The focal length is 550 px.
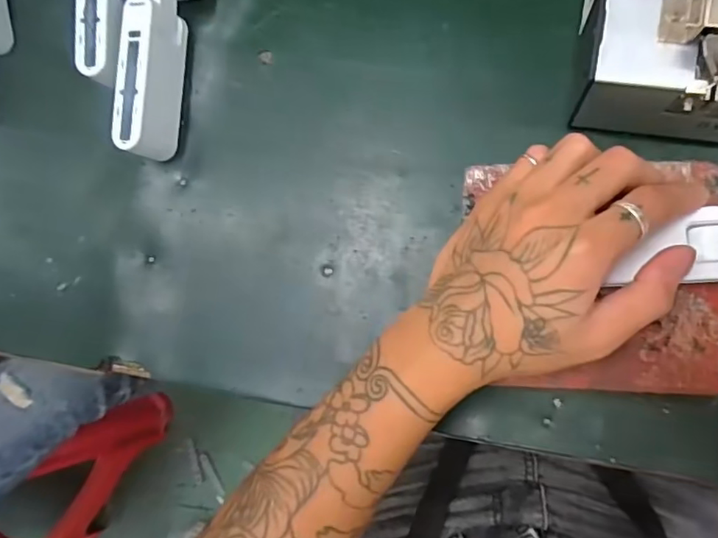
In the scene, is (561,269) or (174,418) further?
(174,418)

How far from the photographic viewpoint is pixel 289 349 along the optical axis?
38.9 cm

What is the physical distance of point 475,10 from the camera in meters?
0.371

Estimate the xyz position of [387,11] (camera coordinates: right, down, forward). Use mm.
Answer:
(22, -183, 380)

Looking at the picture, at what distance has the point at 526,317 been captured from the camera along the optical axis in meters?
0.257

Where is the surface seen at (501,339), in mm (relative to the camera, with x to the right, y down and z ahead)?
(71, 34, 266)

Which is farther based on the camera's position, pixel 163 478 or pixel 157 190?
pixel 163 478

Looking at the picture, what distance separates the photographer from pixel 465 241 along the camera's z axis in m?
0.288

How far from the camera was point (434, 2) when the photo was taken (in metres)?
0.376

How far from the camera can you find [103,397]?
66.6 centimetres

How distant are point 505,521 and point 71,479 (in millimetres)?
1001

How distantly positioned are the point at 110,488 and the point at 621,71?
117.9 centimetres

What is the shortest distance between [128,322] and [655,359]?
34.7 cm

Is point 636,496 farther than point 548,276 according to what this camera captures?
Yes

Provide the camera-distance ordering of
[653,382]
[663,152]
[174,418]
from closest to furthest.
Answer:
[653,382] → [663,152] → [174,418]

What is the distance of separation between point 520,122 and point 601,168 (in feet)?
0.381

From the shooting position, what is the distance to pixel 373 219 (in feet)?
1.222

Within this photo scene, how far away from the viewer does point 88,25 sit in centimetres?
38.8

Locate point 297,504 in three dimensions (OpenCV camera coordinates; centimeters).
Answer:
(-3.1, 12.7, 30.4)

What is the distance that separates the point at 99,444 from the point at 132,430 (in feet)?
0.205

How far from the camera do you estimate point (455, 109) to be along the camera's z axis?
0.370m

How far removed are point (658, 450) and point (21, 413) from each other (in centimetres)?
64.8

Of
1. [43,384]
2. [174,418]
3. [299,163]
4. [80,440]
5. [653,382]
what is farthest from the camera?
[174,418]
